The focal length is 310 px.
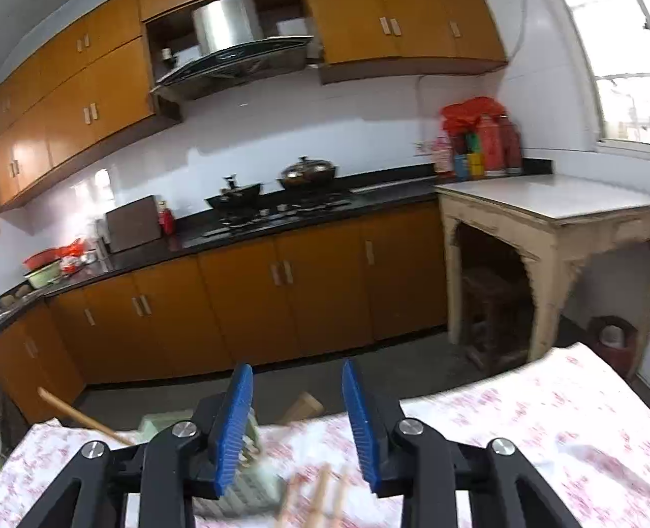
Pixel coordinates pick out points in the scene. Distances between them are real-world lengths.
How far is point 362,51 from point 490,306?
4.396ft

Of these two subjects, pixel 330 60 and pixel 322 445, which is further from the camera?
pixel 330 60

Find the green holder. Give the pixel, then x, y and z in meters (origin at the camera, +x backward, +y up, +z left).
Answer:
(248, 494), at (-0.282, -0.264, 0.083)

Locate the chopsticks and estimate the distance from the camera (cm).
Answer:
[314, 519], 28.1 cm

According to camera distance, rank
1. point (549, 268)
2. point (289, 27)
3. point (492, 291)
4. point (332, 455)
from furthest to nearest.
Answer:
point (289, 27) → point (492, 291) → point (549, 268) → point (332, 455)

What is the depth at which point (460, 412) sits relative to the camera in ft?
1.332

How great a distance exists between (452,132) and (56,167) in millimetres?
2473

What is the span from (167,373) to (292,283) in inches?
36.52

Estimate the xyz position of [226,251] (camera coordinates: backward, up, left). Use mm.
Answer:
(-1391, 60, 450)

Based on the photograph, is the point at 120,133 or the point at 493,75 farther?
the point at 493,75

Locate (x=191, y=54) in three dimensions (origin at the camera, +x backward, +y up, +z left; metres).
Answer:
(-1.550, 1.376, 0.807)

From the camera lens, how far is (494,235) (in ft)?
3.019

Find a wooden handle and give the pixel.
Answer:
[81, 415]

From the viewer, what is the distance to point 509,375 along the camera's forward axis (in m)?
0.447

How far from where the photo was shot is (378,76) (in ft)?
5.549

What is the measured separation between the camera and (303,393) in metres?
1.405

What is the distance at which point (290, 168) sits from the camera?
154.4 cm

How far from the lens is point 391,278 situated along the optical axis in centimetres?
149.9

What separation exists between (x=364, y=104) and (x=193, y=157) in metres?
1.108

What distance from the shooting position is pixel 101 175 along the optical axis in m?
1.729
